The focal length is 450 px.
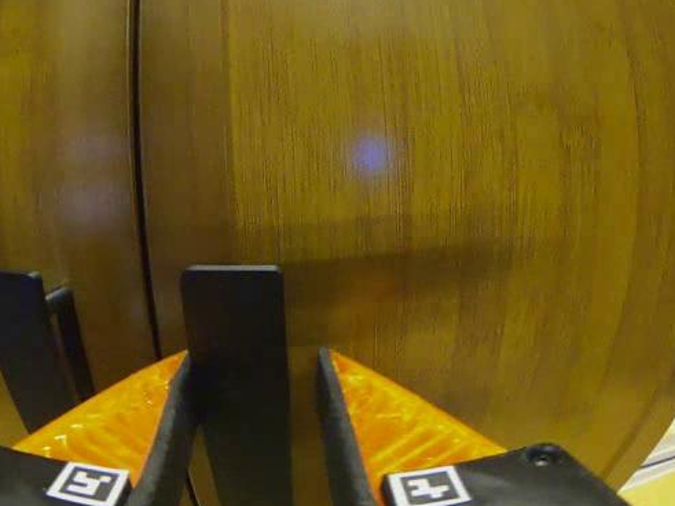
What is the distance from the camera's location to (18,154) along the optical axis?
0.450 ft

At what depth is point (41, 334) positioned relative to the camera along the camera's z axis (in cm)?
12.7

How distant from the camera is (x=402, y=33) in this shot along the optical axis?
127 millimetres

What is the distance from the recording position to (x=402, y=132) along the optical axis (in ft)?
0.449

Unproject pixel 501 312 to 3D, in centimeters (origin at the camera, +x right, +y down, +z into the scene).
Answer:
(6.1, 2.7, 15.8)

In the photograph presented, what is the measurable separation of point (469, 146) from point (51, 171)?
0.505 ft

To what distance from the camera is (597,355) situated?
170 mm

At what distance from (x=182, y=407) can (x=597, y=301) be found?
159 mm

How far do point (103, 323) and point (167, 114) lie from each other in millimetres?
96

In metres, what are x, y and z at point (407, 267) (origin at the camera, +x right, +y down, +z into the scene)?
(0.024, 0.006, 0.150)

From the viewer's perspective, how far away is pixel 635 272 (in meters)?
0.160

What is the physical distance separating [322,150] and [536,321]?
11.1 centimetres

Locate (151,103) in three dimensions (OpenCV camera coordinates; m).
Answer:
(-0.062, -0.056, 0.131)

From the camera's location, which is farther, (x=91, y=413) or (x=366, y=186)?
(x=366, y=186)

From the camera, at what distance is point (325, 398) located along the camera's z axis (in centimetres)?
12.9

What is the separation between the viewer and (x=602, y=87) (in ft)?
0.450

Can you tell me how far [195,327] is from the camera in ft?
0.427

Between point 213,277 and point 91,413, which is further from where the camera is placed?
point 213,277

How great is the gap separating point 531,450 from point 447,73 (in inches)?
4.98

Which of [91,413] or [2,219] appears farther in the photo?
[2,219]

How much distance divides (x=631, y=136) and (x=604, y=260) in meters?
0.056
